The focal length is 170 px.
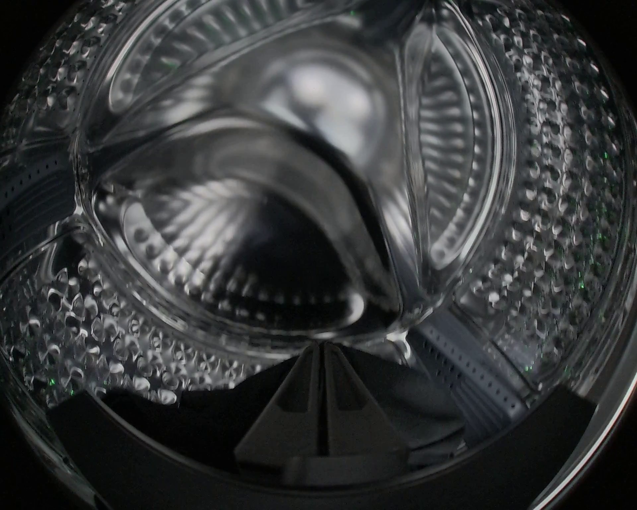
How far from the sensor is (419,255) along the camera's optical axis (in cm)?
16.3

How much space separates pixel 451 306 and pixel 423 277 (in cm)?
7.8

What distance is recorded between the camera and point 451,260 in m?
0.187

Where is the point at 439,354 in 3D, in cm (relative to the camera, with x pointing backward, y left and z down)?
(-14.0, -12.4, 10.2)

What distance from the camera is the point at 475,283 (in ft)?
0.577

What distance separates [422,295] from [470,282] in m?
0.077

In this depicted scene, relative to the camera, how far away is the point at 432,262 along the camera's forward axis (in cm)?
17.9

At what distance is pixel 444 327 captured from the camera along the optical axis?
0.527ft

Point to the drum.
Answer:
(564, 199)

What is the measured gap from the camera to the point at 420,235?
0.151 metres

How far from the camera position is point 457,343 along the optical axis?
13.4 centimetres

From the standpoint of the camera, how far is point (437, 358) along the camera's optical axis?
0.461 feet

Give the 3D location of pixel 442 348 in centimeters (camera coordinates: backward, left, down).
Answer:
(-13.9, -12.6, 9.5)

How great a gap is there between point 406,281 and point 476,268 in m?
0.112
